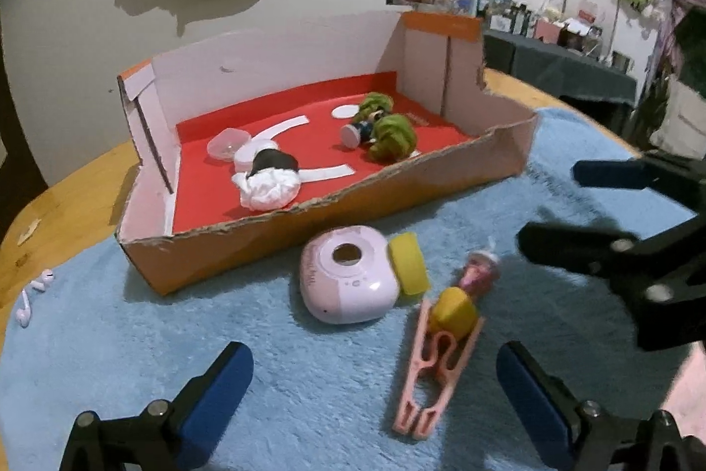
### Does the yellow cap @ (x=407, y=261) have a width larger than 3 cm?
No.

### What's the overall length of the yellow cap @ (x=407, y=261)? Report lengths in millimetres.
It measures roughly 29 mm.

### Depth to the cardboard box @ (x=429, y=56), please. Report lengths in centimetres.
The camera is 26.4 cm from the cardboard box @ (x=429, y=56).

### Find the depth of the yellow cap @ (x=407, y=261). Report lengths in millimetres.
The depth is 135 mm.

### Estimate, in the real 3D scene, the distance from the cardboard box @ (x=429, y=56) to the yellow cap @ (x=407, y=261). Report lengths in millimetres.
Estimated: 253 mm.

